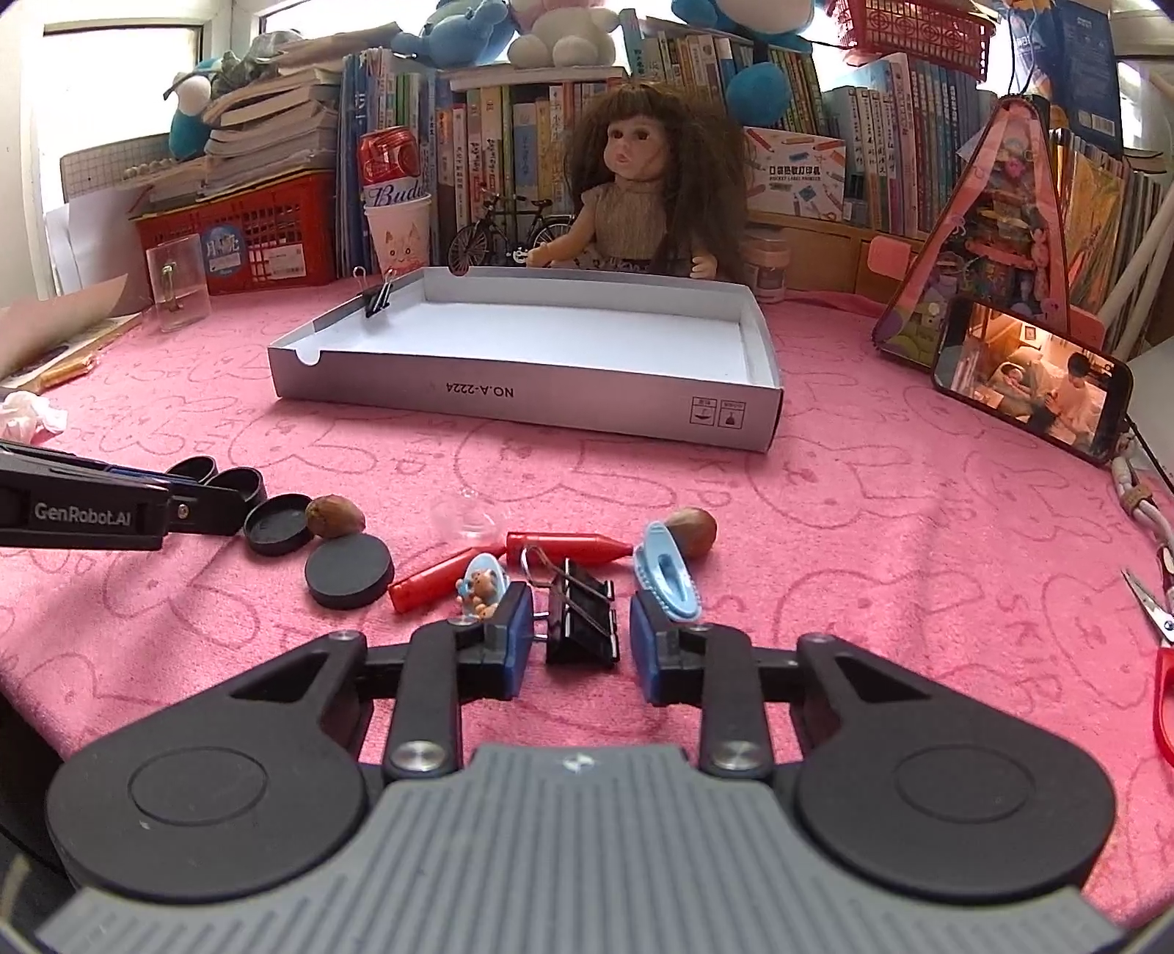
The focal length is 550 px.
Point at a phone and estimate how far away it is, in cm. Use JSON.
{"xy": [1032, 390], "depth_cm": 30.0}
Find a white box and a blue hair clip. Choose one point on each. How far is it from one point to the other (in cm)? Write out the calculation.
White box: pixel (514, 397), depth ≈ 28.0 cm
Blue hair clip: pixel (672, 577), depth ≈ 18.3 cm
Gap across the image ≈ 9.9 cm
Depth gap = 28.0 - 18.3 = 9.7 cm
Straight-line distance = √(gap across the image² + depth gap²) = √(9.9² + 9.7²) = 13.9 cm
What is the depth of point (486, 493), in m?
0.24
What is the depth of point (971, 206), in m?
0.31
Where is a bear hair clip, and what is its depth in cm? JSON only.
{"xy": [481, 588], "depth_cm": 17.1}
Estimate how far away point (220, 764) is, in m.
0.05
